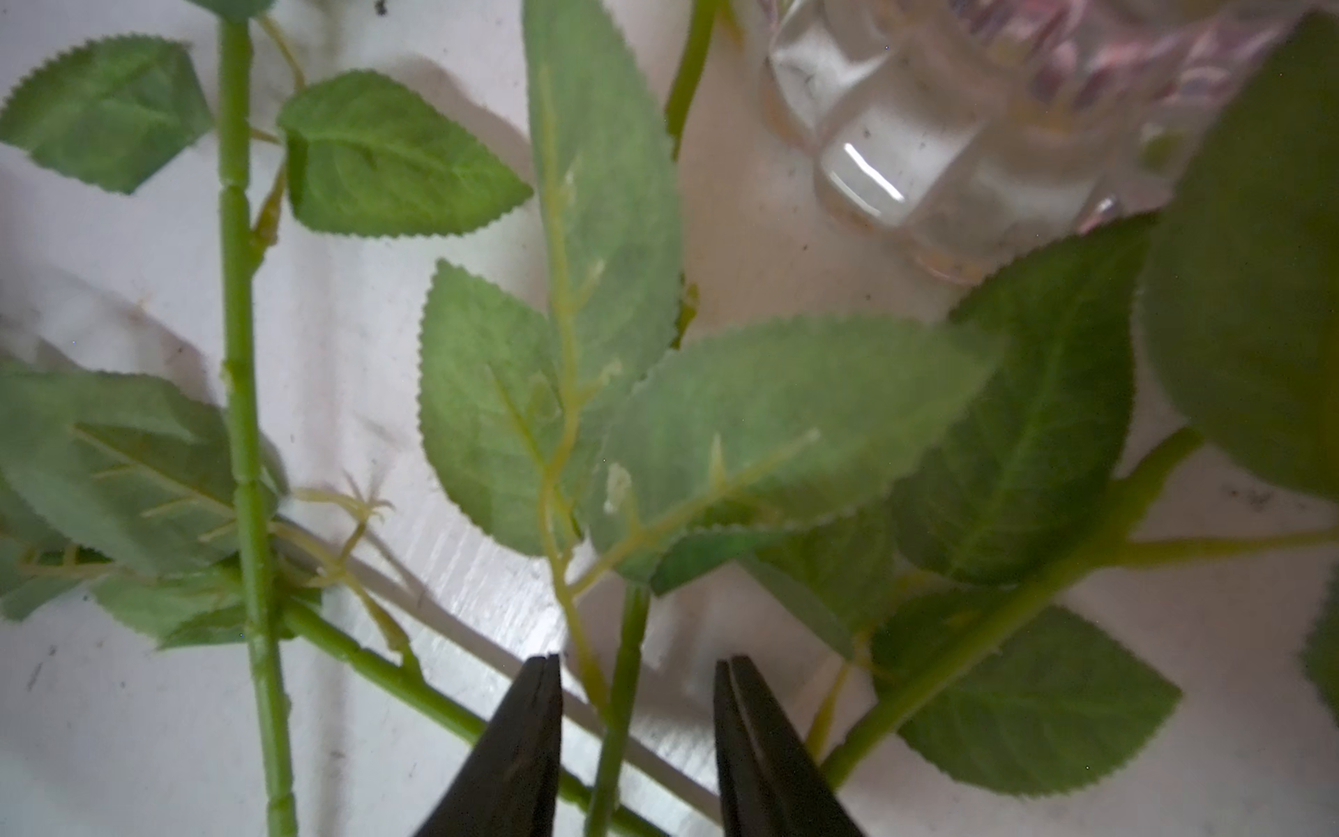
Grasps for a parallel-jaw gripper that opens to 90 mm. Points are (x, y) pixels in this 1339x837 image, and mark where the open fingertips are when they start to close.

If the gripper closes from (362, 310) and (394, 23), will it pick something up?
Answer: Yes

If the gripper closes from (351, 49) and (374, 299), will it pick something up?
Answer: Yes

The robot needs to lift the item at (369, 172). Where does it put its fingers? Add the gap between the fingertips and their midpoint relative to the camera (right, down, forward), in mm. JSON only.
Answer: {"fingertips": [[393, 285], [413, 56]], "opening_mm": 45, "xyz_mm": [-53, -49, 101]}

